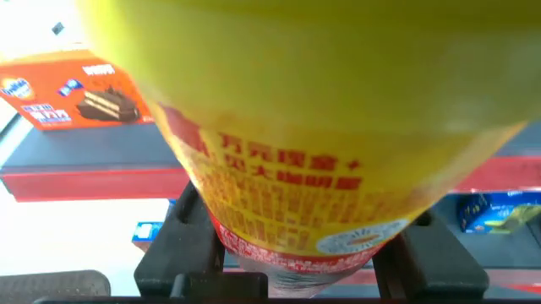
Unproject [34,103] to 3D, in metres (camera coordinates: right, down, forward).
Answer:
(-0.277, -0.058, 0.325)

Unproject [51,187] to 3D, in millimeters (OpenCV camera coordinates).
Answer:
(-260, 42, 329)

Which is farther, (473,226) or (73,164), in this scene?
(473,226)

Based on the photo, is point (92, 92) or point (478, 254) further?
point (478, 254)

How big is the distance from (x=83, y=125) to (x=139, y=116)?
3.14 inches

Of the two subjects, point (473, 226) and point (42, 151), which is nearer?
point (42, 151)

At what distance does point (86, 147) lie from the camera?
13.28 inches

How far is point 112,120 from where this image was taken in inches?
13.83

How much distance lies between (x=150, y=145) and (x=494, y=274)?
0.729 m

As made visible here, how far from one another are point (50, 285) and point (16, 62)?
23.5cm

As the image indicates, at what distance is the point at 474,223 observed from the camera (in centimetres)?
58.3

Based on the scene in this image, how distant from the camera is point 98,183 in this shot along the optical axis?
32.4 centimetres

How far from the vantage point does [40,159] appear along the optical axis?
1.086ft

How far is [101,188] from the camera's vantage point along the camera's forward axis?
1.076 feet

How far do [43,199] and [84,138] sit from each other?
8.9 centimetres

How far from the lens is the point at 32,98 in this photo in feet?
1.047

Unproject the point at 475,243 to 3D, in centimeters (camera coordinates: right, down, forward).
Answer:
(45.2, 20.1, 61.4)

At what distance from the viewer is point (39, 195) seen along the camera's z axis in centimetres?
33.7

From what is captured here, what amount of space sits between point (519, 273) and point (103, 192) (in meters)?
0.799

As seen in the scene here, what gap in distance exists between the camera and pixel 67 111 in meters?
0.338

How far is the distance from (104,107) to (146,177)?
104mm
